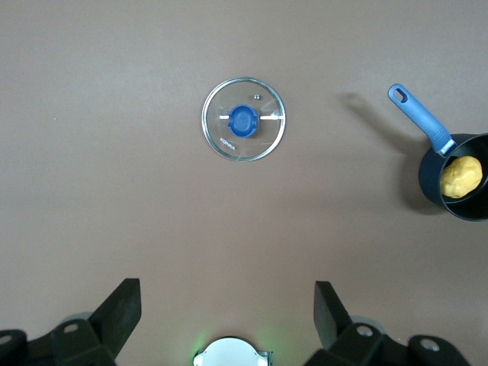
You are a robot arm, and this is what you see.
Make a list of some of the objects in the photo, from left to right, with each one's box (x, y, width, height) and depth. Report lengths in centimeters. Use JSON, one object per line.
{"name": "glass pot lid", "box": [202, 77, 83, 84], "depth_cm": 56.2}
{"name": "blue saucepan", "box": [388, 84, 100, 137], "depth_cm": 54.6}
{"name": "yellow potato", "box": [440, 156, 43, 42], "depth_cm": 58.3}

